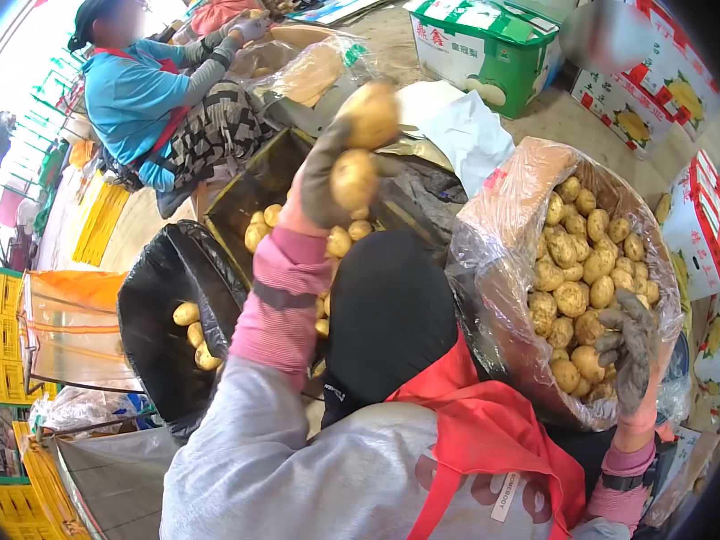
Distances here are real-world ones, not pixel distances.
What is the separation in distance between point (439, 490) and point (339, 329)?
25.3 centimetres

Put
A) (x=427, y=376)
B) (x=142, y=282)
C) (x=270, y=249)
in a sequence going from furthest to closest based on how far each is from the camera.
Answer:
1. (x=142, y=282)
2. (x=427, y=376)
3. (x=270, y=249)

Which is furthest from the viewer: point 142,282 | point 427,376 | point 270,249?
point 142,282

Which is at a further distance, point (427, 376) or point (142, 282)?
point (142, 282)

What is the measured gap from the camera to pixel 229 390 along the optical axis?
244 millimetres

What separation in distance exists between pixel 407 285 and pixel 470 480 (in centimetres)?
25.5

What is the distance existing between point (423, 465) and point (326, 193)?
0.953 feet

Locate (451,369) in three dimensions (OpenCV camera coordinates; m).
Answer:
(0.134, 0.142, 0.363)

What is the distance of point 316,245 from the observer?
0.32 m

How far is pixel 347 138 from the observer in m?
0.26

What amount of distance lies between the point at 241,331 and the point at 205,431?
144 millimetres

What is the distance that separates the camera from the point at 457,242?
0.50 m

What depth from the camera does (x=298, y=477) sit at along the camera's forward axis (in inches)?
6.02

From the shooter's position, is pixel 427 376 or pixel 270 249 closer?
pixel 270 249

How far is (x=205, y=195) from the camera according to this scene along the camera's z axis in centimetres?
90.8

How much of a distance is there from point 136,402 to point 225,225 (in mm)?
786

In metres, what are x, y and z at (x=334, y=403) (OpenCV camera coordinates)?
(-0.037, 0.206, 0.391)

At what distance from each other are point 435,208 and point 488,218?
35.6 centimetres

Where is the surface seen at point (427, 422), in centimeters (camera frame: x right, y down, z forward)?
(7.4, 15.8, 25.2)

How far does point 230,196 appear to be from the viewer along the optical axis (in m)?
0.76

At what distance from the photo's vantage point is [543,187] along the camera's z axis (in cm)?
38.6

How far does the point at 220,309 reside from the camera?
0.53m
